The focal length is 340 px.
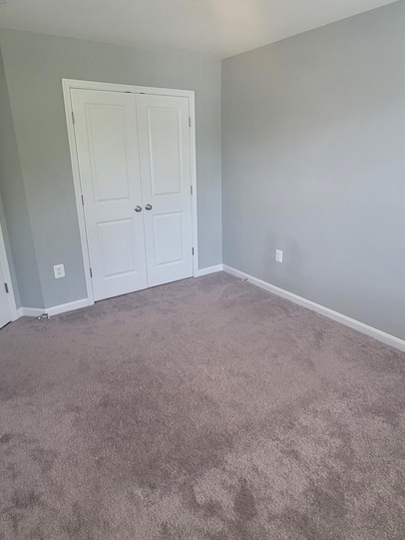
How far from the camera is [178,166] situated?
3.68 meters

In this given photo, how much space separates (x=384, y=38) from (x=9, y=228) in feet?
10.9

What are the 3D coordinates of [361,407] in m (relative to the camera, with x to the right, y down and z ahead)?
(0.96, 0.82, 2.10)

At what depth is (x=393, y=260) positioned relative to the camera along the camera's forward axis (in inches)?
101

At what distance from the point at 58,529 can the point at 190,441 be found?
68cm

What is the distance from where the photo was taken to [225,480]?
5.51 ft

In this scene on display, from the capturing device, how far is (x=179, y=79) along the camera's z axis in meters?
3.44

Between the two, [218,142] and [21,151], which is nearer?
[21,151]

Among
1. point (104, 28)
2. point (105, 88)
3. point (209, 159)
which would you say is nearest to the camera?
point (104, 28)

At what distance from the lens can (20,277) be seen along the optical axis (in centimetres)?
326

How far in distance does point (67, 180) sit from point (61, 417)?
6.57 ft

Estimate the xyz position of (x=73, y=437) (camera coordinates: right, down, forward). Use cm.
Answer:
(-70, 91, 196)

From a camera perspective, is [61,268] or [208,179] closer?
[61,268]

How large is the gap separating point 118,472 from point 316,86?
9.96 ft

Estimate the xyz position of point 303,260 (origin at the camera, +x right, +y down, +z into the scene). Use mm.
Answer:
(976, -109, 3293)

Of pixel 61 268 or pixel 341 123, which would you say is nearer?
pixel 341 123

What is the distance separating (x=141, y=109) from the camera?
3302 mm

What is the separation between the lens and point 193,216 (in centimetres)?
396

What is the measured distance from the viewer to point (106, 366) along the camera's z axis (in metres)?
2.57

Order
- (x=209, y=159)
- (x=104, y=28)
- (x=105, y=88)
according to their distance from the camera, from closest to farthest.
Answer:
(x=104, y=28)
(x=105, y=88)
(x=209, y=159)

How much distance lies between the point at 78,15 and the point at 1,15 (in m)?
0.52

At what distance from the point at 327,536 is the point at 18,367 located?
2.20m

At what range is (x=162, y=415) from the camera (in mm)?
2094
